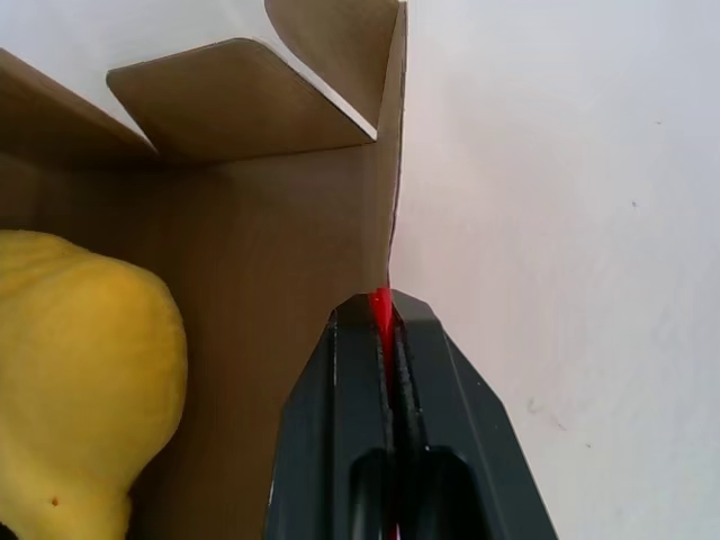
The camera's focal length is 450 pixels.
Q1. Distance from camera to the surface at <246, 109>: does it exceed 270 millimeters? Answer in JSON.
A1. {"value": false}

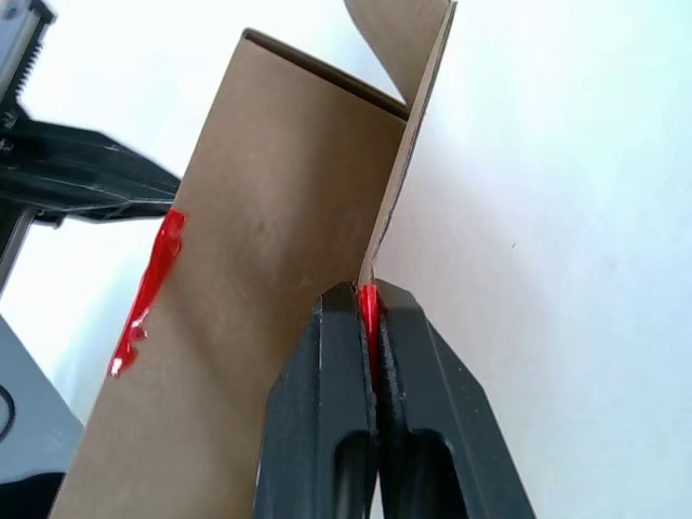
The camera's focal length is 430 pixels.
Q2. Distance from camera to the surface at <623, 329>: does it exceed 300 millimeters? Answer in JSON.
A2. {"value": false}

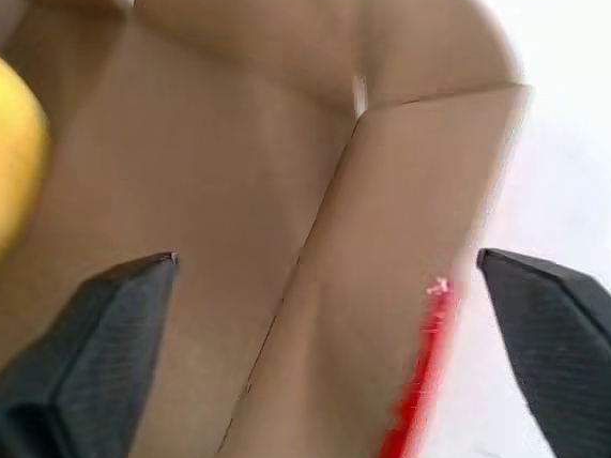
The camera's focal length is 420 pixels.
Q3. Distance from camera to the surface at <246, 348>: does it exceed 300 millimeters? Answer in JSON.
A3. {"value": false}

